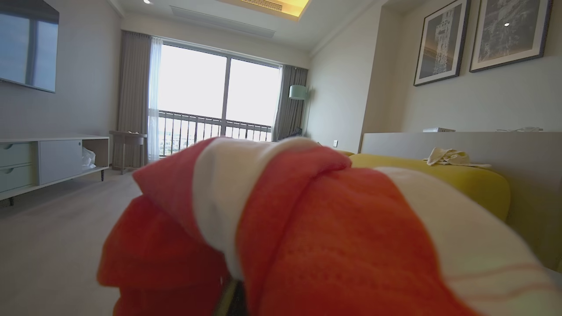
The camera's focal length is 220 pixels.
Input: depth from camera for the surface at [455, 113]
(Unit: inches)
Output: Roughly 58.7 in.
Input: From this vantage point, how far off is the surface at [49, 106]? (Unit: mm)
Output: Roughly 1792 mm.
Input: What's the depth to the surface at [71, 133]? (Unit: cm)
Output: Roughly 209.1 cm.
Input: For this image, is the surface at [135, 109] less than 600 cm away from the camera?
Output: Yes.
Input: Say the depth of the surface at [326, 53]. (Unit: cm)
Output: Roughly 307.5 cm.
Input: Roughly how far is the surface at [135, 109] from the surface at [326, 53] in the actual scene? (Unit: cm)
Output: Roughly 278.2 cm.
